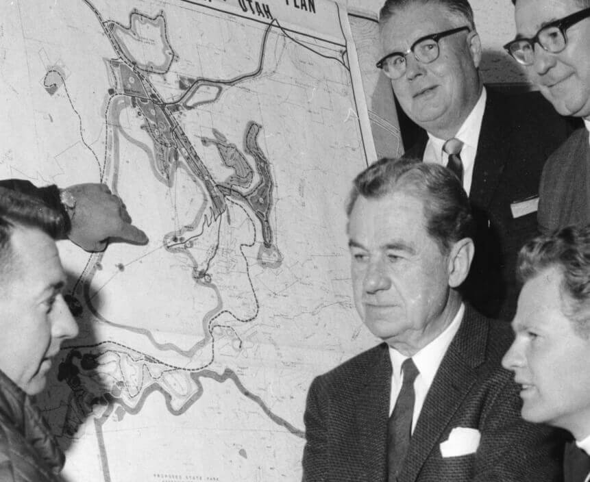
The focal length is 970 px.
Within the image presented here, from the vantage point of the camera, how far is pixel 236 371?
289 centimetres

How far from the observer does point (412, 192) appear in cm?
271

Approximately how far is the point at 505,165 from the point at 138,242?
4.18 ft

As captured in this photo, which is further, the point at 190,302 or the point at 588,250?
the point at 190,302

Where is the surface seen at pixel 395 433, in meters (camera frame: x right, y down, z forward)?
(0.27, 0.52, 2.60)

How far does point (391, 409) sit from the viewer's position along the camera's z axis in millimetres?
2654

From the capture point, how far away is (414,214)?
269cm

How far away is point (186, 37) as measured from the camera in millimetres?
3174

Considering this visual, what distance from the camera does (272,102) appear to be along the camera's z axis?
3.37 m

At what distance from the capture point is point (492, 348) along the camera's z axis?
2.60 metres

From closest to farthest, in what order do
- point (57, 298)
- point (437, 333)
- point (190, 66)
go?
point (57, 298), point (437, 333), point (190, 66)

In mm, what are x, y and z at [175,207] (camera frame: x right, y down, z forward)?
(-360, -102, 2926)

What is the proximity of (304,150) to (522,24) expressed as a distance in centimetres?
94

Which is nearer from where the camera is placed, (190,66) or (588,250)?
(588,250)

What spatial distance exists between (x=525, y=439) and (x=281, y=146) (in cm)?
138

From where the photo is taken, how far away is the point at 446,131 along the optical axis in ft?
11.2

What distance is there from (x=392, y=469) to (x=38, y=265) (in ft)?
3.48

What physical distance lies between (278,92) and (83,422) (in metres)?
1.41

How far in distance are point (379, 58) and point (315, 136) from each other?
561 mm

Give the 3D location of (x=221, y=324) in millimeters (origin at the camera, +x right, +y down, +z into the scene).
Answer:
(-220, 250, 2906)

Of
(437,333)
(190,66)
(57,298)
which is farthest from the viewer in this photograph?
(190,66)

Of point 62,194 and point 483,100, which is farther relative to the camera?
point 483,100

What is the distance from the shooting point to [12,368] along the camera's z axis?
2115 millimetres
